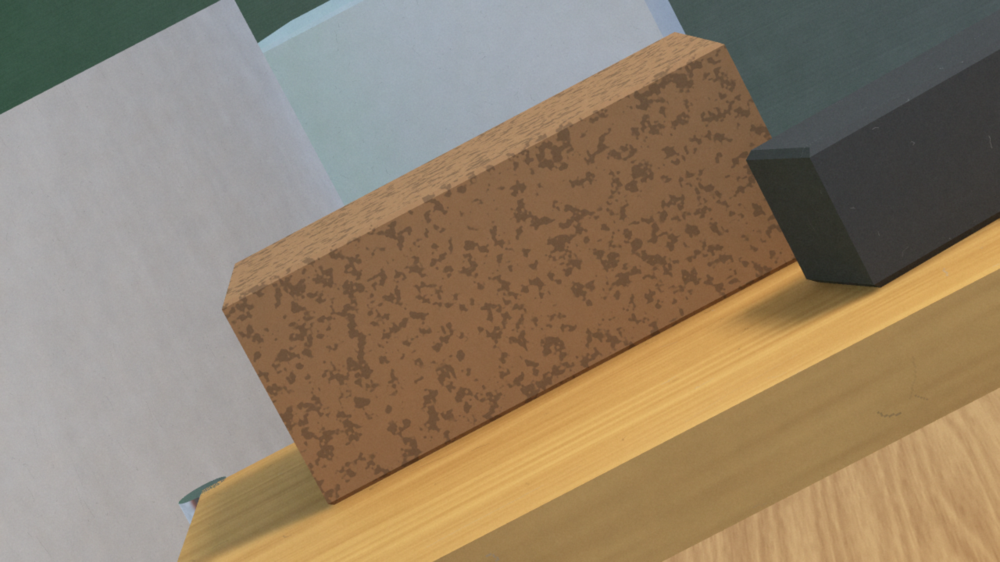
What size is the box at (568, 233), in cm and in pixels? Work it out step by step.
Real size ≈ 9.7 cm
Edges: (267, 393), (767, 129)
Size in pixels = √((767 - 267)² + (393 - 129)²) = 565 px
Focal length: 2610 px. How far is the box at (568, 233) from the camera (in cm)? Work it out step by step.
Distance = focal length · real size / size in pixels = 2610 · 9.7 / 565 = 44.8 cm
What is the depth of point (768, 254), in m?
0.448
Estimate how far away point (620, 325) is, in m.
0.448
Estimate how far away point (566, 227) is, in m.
0.446
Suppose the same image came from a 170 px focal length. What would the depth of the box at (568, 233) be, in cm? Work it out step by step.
Distance = focal length · real size / size in pixels = 170 · 9.7 / 565 = 2.9 cm
